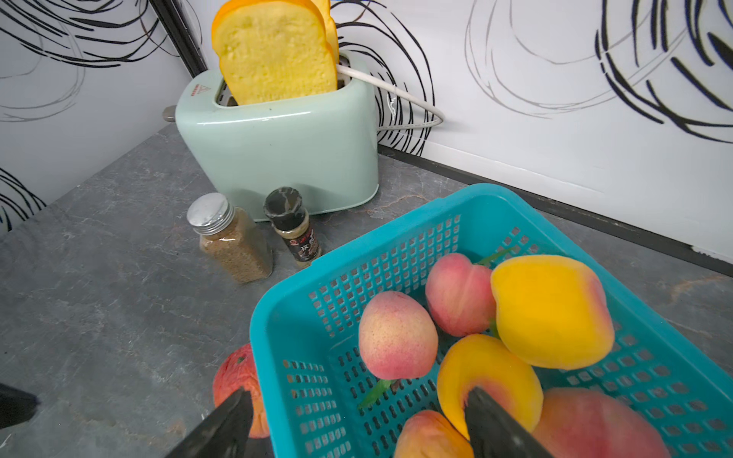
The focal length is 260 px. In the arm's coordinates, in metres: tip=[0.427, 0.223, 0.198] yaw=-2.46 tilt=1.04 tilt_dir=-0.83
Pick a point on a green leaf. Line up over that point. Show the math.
Green leaf: at (383, 385)
Spot straight below the gripper: (377, 391)
Offset right in the image ≈ 0.005 m
Offset up in the image ≈ 0.004 m
Image right, in the arm's axes = (cos(yaw), sin(yaw)) = (cos(-2.46), sin(-2.46)) = (-0.777, -0.630)
Image up, in the arm's axes = (-sin(yaw), cos(yaw)) = (0.630, -0.777)
Move = offset right * image right + offset up * image up = 0.005 * (-0.777, -0.630) + 0.004 * (0.630, -0.777) = (-0.001, -0.006) m
Target = tip + move = (0.427, 0.223) + (-0.001, -0.006) = (0.426, 0.217) m
Length of the move = sqrt((-0.001)^2 + (-0.006)^2) = 0.006 m
Lined up already (within 0.02 m)? 0.006 < 0.02, so yes
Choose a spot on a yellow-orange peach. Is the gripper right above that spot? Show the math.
Yellow-orange peach: at (553, 318)
Spot straight below the gripper: (377, 391)
Offset right in the image ≈ 0.116 m
Offset up in the image ≈ 0.036 m
Image right, in the arm's axes = (cos(yaw), sin(yaw)) = (cos(-2.46), sin(-2.46)) = (-0.777, -0.630)
Image up, in the arm's axes = (-sin(yaw), cos(yaw)) = (0.630, -0.777)
Move = offset right * image right + offset up * image up = 0.116 * (-0.777, -0.630) + 0.036 * (0.630, -0.777) = (-0.067, -0.101) m
Target = tip + move = (0.427, 0.223) + (-0.067, -0.101) = (0.360, 0.122) m
Length of the move = sqrt((-0.067)^2 + (-0.101)^2) = 0.121 m
Lined up (within 0.02 m)? 0.121 >= 0.02, so no
